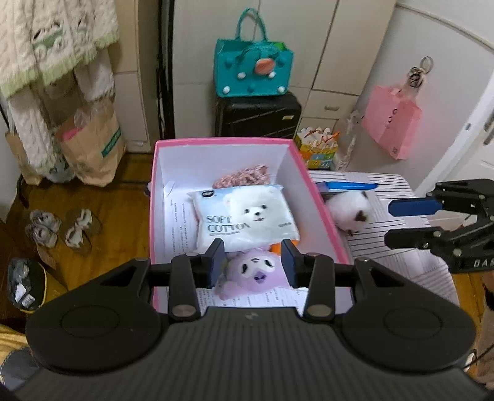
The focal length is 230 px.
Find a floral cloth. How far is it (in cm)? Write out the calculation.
Location: (244, 176)
Endpoints: (221, 177), (269, 174)
Size in pixels = √((269 - 221)² + (177 - 174)²) = 48 px
True size ≈ 7.8 cm
Distance = focal length × true size / size in pixels = 230 × 7.8 / 48 = 37.4 cm
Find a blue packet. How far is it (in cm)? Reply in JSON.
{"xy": [349, 186], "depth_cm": 37.2}
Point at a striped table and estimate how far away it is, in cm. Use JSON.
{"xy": [401, 262], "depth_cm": 37.0}
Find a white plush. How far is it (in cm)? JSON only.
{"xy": [346, 207], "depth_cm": 35.9}
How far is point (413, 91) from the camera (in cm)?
78.6
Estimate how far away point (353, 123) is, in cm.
123.8
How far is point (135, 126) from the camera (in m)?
1.17
